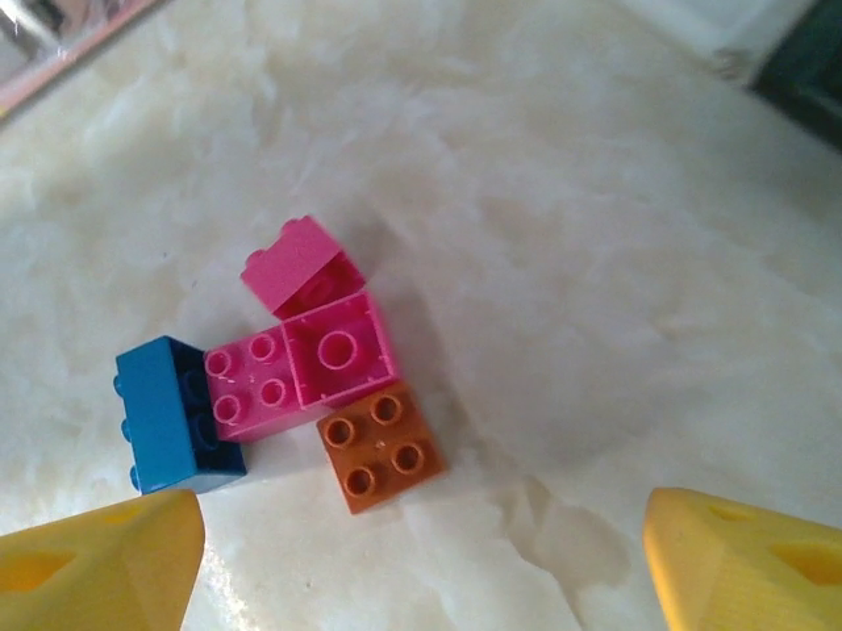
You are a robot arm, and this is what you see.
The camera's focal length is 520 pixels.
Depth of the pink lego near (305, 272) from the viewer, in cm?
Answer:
16.8
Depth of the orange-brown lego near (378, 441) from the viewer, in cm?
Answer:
16.0
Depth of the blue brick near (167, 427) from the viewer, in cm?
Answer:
16.0
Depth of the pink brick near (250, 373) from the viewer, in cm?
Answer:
17.3
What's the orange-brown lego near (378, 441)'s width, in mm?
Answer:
31
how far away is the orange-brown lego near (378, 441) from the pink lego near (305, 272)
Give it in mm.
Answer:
59
